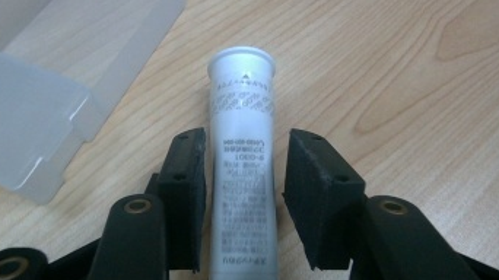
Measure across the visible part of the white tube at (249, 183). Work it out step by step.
Actual size ~ 1.7 cm
Opposite edges: (213, 183), (273, 183)
Apparent size = 273 - 213 = 60 px
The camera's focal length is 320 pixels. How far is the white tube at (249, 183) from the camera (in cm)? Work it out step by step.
Distance from the camera = focal length * actual size / apparent size = 320 * 1.7 / 60 = 9.1 cm
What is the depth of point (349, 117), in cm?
13.4
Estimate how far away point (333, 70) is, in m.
0.145
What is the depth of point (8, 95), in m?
0.113
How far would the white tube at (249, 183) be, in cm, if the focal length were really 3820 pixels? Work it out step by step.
Distance from the camera = focal length * actual size / apparent size = 3820 * 1.7 / 60 = 108.2 cm
